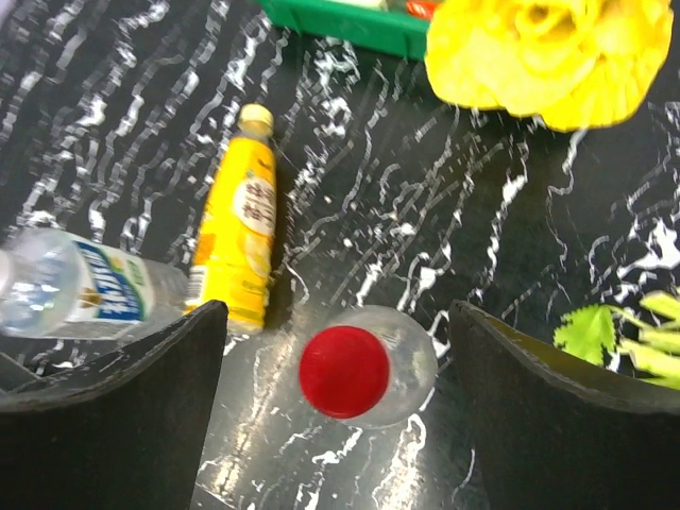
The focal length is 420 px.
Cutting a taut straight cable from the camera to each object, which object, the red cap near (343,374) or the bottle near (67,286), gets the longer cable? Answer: the bottle
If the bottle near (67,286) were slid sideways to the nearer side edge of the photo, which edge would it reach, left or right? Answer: left
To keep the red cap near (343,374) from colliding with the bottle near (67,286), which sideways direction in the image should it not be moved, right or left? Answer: left
